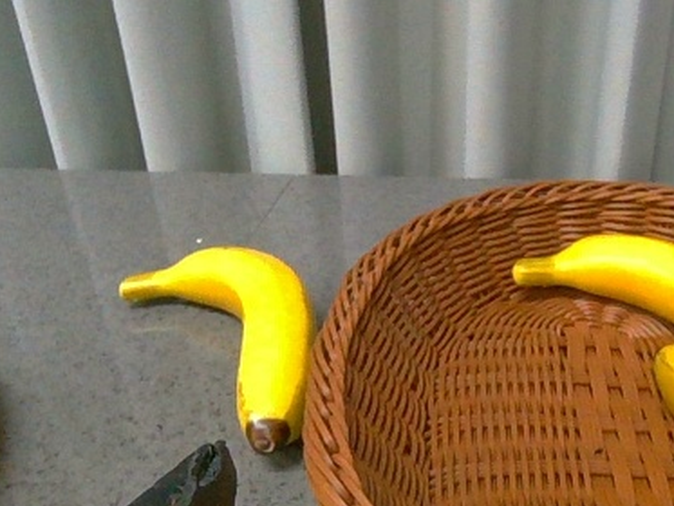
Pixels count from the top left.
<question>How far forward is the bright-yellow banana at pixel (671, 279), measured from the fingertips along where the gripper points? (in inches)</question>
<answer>10.3 inches</answer>
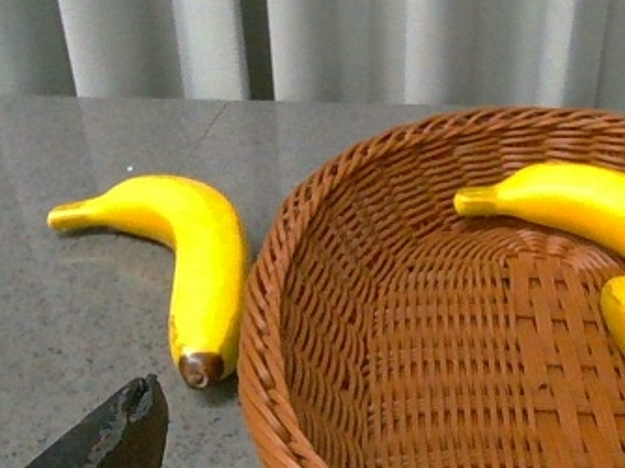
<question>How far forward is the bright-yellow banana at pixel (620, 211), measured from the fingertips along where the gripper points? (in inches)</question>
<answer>10.2 inches</answer>
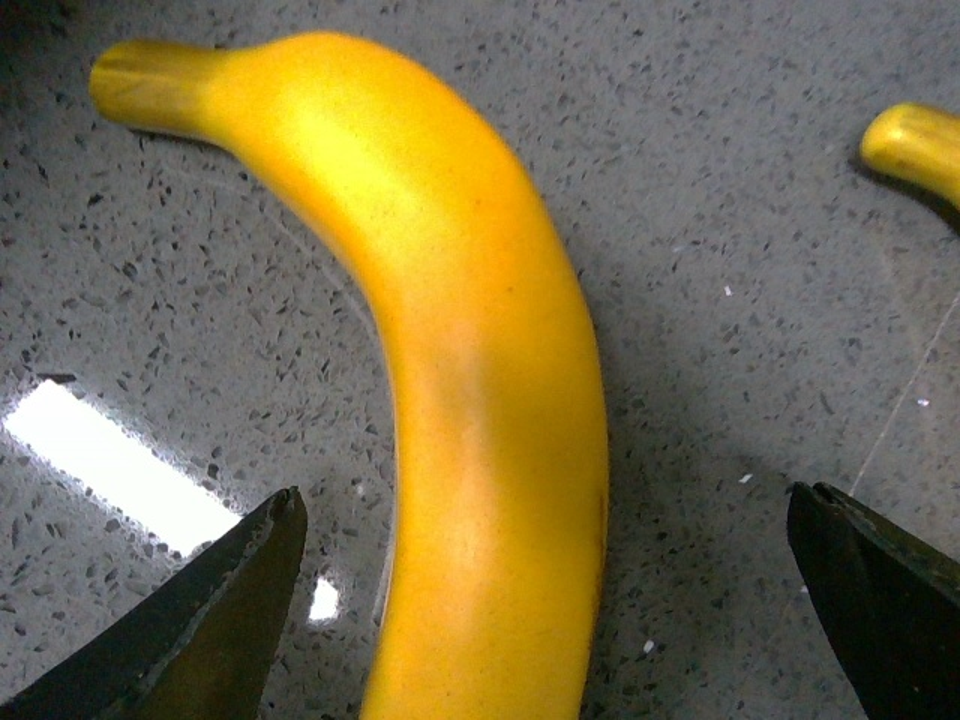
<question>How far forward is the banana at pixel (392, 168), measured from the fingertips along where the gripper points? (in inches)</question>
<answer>1.0 inches</answer>
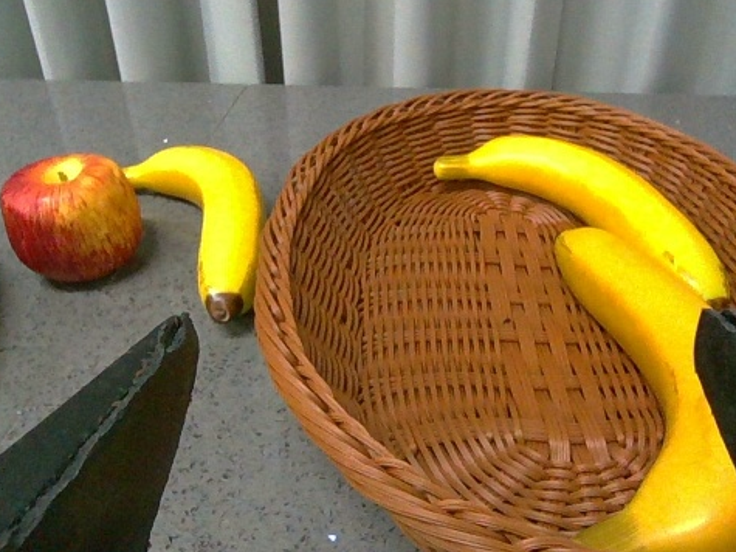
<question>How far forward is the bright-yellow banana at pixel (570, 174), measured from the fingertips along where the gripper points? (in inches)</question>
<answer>10.4 inches</answer>
